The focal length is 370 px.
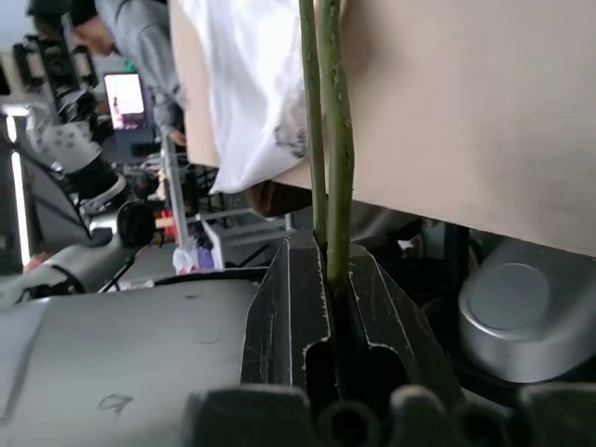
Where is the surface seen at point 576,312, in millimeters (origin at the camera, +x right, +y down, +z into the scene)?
(185, 60, 237)

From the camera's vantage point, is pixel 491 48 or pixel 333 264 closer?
pixel 333 264

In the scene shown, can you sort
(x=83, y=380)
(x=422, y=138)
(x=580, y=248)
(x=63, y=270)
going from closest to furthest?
(x=580, y=248) → (x=422, y=138) → (x=83, y=380) → (x=63, y=270)

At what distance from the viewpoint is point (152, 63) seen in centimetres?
123.1

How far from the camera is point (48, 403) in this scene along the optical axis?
0.21 m

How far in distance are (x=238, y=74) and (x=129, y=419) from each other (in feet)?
0.94

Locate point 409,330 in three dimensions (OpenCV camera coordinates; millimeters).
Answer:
(19, 18, 61)

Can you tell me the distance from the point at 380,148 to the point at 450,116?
0.155 feet

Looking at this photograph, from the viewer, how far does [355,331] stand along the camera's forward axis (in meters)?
0.06

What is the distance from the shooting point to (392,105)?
0.574 feet

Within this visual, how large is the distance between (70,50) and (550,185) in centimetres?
37.6

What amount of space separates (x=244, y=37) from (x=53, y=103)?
191 mm

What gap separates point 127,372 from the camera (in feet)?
0.77

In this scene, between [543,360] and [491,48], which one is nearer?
[491,48]

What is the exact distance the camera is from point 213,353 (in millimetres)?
253

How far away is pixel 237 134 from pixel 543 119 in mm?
304

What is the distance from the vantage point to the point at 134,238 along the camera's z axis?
1.559 ft

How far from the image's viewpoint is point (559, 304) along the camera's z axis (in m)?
0.24

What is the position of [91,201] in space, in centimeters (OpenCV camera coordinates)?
(-25.7, -2.4, 46.4)

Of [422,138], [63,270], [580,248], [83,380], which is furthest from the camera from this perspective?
[63,270]

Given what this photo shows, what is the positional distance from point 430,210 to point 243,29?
0.764 feet

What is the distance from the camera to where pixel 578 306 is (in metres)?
0.24

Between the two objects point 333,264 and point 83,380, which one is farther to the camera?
point 83,380
